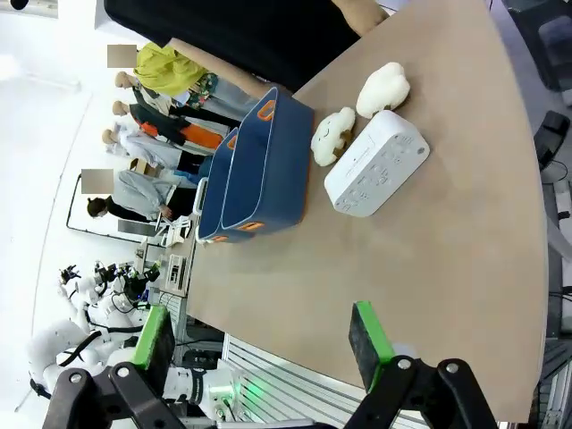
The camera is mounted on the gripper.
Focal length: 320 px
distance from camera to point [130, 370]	8.7 cm.
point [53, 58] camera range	405.6 cm.
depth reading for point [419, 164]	36.8 cm.
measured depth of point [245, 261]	78.2 cm.
